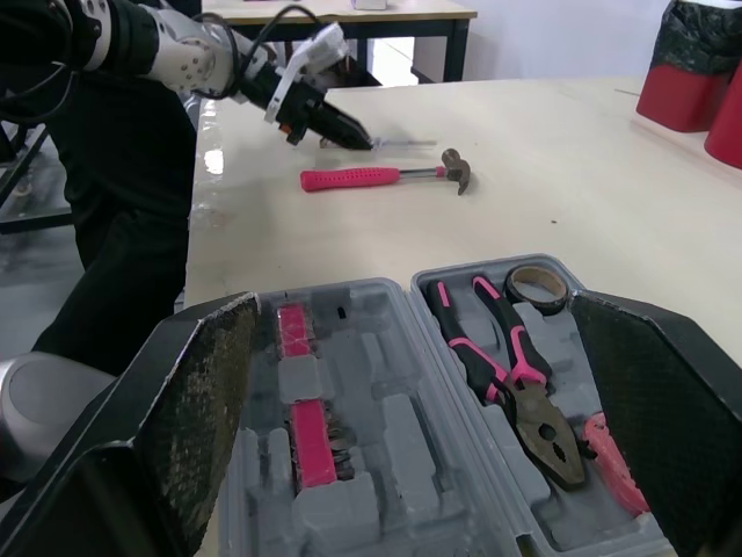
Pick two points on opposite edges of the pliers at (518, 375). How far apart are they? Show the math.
Actual size: about 4.6 cm
Edges: (478, 400), (544, 360)
Apparent size = sqrt((544 - 478)^2 + (400 - 360)^2) = 77 px
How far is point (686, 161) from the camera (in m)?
0.536
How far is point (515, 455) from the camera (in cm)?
21.9
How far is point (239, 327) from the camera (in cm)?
8.9
